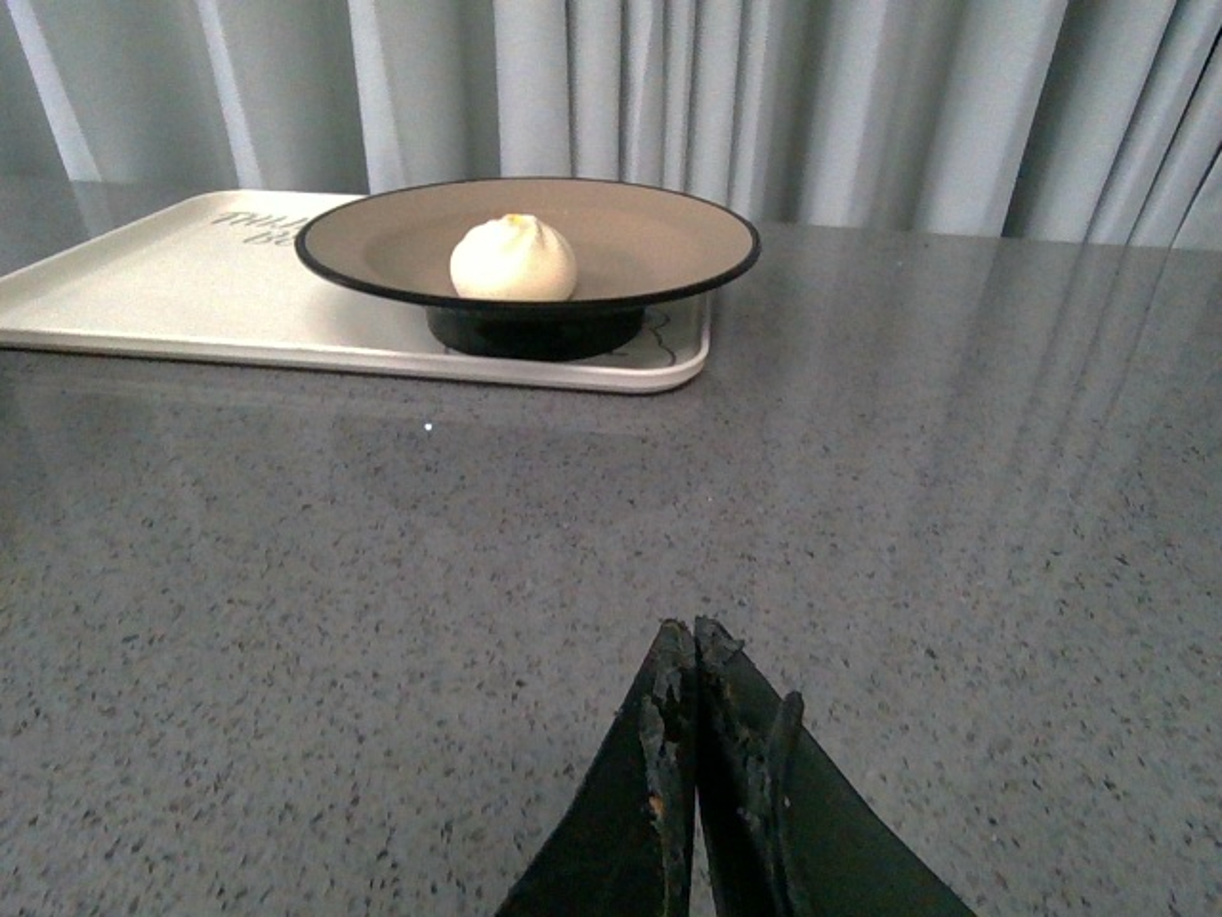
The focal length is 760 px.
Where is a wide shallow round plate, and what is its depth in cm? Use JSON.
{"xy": [646, 243], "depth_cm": 43.2}
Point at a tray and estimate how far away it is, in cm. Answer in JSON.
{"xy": [201, 281], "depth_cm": 46.4}
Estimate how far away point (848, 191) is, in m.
0.591
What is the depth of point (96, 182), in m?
0.657
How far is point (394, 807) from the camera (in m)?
0.169
